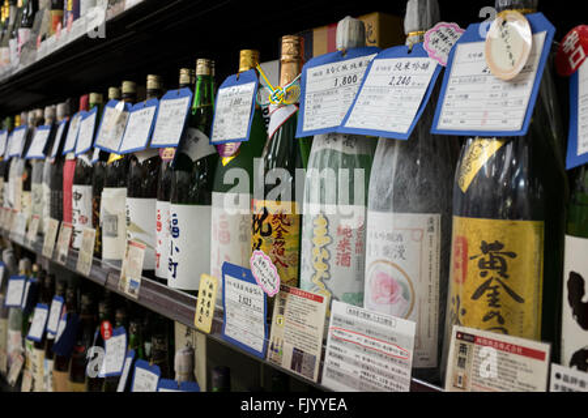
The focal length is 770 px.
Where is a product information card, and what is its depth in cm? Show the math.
Position in the image: (495, 363)
Edges: (448, 358), (548, 367)
Apparent size = √((548 − 448)² + (367 − 358)²) = 100 px
True size ≈ 9.3 cm
Depth = focal length × true size ÷ apparent size = 770 × 9.3 ÷ 100 = 71.6 cm
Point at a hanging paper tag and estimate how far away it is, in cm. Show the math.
Position in the image: (488, 90)
Edges: (437, 133), (554, 29)
Apparent size = √((554 − 437)² + (133 − 29)²) = 157 px
True size ≈ 16.0 cm
Depth = focal length × true size ÷ apparent size = 770 × 16.0 ÷ 157 = 78.5 cm
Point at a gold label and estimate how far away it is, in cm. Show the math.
Position in the image: (497, 276)
Edges: (491, 220), (503, 333)
Apparent size = √((503 − 491)² + (333 − 220)²) = 114 px
True size ≈ 11.5 cm
Depth = focal length × true size ÷ apparent size = 770 × 11.5 ÷ 114 = 77.7 cm
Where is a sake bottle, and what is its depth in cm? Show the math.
Position in the image: (337, 203)
Edges: (329, 297), (348, 17)
Apparent size = √((348 − 329)² + (297 − 17)²) = 281 px
True size ≈ 35.0 cm
Depth = focal length × true size ÷ apparent size = 770 × 35.0 ÷ 281 = 95.9 cm
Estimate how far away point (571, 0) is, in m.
0.978
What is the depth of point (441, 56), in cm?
84.0
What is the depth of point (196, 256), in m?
1.222
